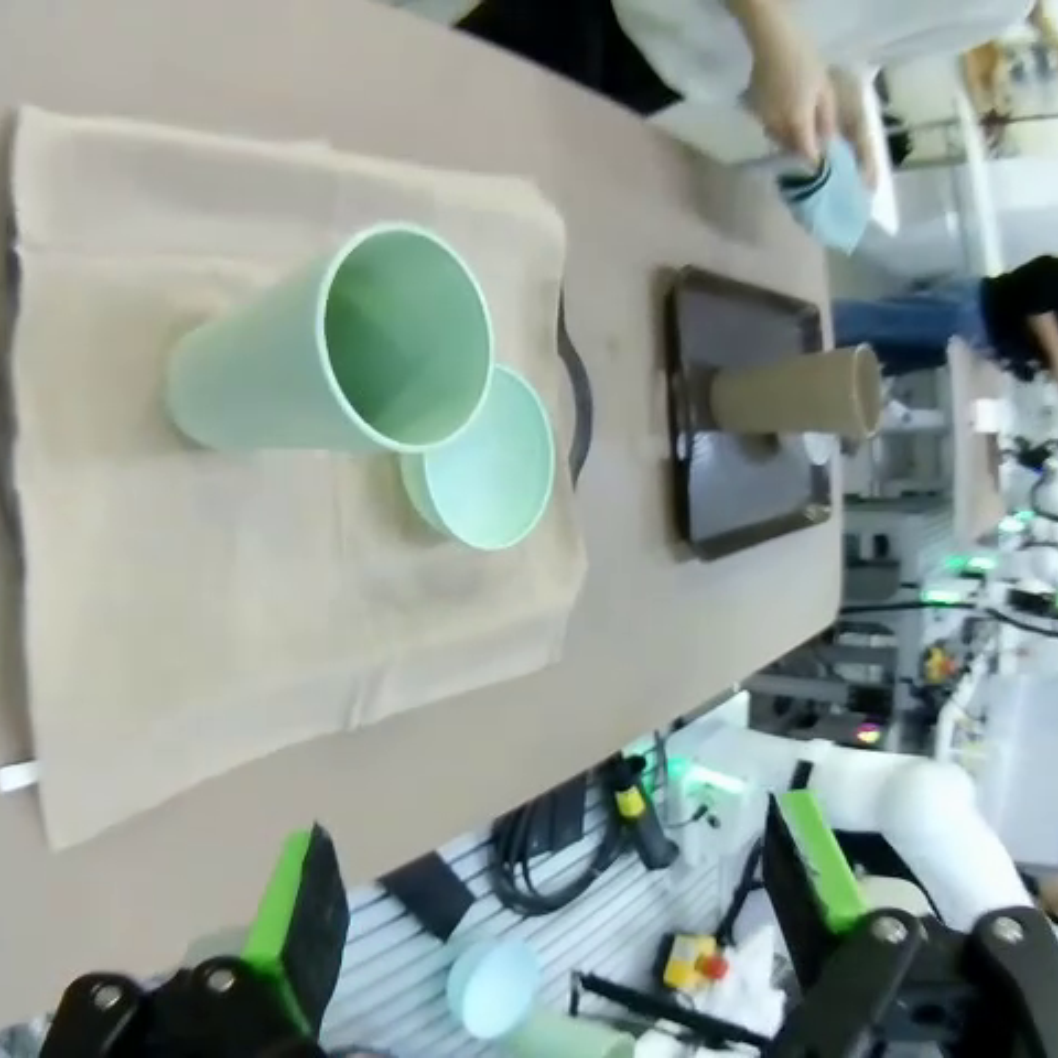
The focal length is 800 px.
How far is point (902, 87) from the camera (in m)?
3.42
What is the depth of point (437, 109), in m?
0.51
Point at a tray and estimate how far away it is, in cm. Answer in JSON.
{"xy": [741, 490], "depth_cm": 85.2}
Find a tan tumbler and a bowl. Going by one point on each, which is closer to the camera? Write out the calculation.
Tan tumbler: at (821, 391), depth ≈ 69.3 cm
Bowl: at (483, 486), depth ≈ 50.7 cm
Compare the depths: 50.7 < 69.3
Closer: bowl
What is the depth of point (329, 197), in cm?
43.5
